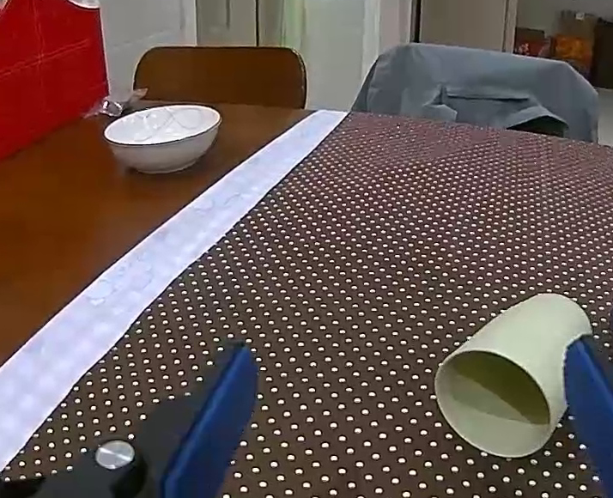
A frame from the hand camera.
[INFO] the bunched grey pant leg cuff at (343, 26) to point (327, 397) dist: not visible
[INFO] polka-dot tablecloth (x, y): (370, 256)
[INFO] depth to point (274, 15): 236.2 cm
